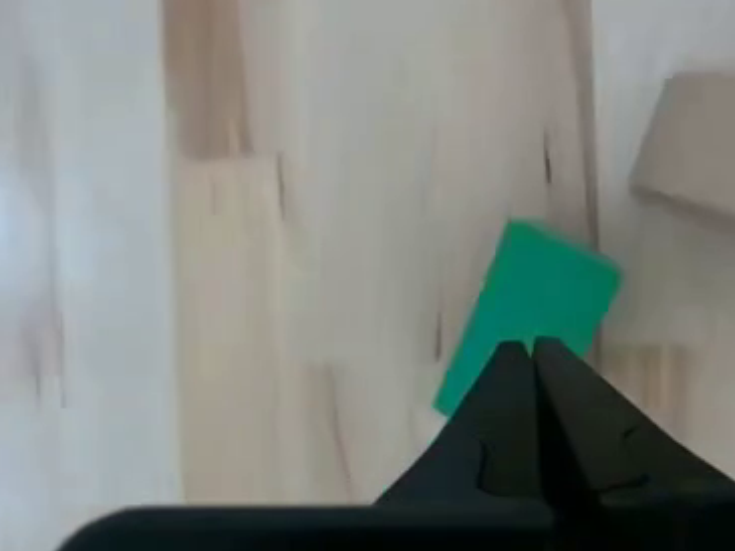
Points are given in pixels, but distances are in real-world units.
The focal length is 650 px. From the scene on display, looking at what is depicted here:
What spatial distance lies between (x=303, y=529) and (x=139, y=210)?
19.3 centimetres

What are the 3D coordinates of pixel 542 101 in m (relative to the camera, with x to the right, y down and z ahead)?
(0.046, -0.046, 0.166)

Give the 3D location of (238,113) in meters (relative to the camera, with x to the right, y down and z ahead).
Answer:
(-0.038, -0.048, 0.200)

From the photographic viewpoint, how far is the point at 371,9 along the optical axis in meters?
0.182

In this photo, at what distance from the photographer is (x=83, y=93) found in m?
0.220

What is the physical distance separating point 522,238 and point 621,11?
0.214 feet

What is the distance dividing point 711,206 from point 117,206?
6.88 inches

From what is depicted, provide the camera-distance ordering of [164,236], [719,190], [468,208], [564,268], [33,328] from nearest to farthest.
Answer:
1. [719,190]
2. [564,268]
3. [468,208]
4. [164,236]
5. [33,328]

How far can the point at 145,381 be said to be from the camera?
216 mm

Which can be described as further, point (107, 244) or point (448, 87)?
point (107, 244)

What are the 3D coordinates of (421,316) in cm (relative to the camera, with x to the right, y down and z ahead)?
(1.6, 1.1, 18.1)

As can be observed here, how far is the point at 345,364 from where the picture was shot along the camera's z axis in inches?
7.51

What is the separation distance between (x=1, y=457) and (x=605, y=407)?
8.93 inches

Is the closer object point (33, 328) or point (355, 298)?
point (355, 298)

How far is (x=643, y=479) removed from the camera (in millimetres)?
59

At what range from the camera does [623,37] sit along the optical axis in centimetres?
15.7

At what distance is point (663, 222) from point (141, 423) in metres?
0.168

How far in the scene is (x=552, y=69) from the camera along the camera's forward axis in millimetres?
164

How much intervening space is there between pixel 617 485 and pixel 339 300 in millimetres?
135

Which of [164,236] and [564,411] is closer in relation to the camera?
[564,411]

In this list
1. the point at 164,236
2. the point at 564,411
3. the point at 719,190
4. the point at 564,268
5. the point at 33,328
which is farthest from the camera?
the point at 33,328

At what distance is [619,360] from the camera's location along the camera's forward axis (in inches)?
6.38

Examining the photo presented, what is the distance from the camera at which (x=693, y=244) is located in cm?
15.4
